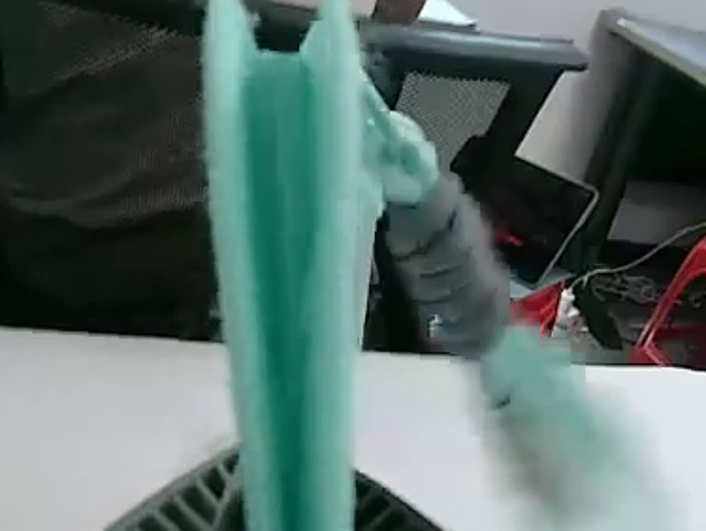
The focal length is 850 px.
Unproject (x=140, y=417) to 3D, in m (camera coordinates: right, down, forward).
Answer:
(-0.103, 0.073, 0.407)

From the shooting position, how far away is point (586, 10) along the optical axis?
225.9 centimetres

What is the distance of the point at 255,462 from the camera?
94 millimetres

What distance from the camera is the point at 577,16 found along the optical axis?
2.262 metres

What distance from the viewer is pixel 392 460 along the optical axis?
15.96 inches

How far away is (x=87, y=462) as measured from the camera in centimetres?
37.6

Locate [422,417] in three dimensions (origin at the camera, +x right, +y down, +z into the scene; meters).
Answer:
(0.036, 0.078, 0.436)

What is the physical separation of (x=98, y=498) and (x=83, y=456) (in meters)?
0.027

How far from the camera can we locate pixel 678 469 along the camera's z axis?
422 mm

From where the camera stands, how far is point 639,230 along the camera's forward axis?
2.177 metres

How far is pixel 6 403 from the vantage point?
0.405 meters

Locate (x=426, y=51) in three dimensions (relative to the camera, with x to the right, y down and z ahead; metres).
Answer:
(0.050, -0.145, 0.584)

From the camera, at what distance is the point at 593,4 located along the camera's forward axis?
2.253m

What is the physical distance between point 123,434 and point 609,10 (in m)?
2.151
